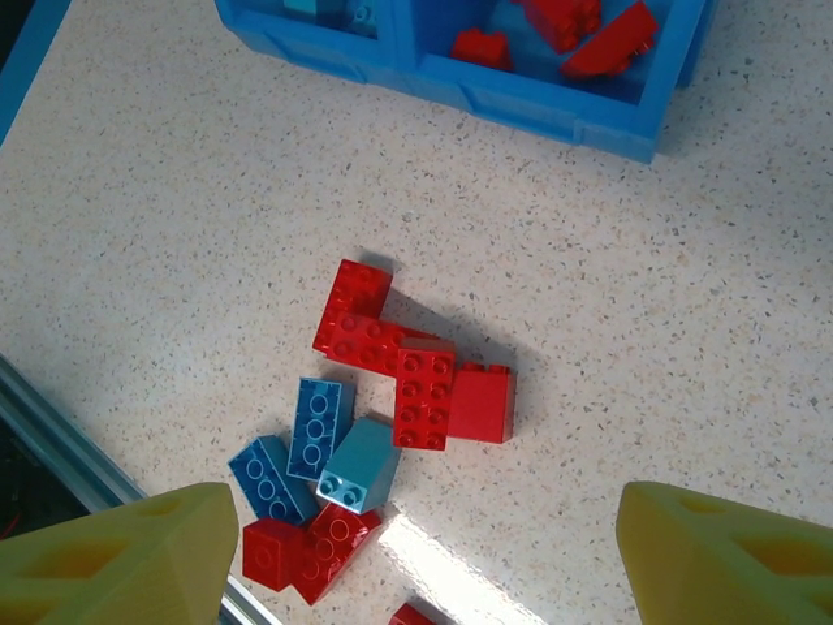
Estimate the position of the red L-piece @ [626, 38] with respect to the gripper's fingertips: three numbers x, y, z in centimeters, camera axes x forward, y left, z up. 18.7, -11.4, 19.0
